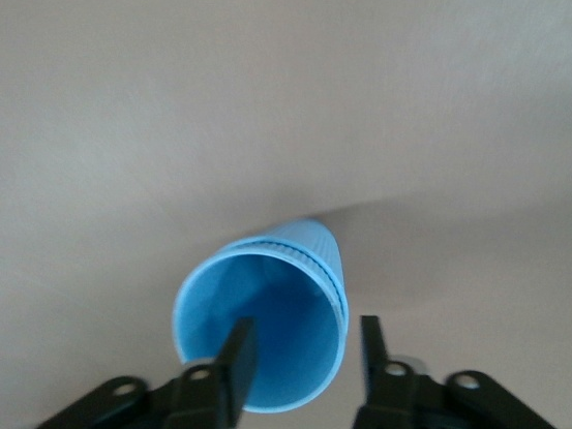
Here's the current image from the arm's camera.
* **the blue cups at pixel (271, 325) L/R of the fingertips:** left
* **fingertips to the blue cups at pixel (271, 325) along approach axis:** 7.7 centimetres
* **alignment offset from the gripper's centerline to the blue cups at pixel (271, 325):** left 2.6 centimetres, down 3.1 centimetres
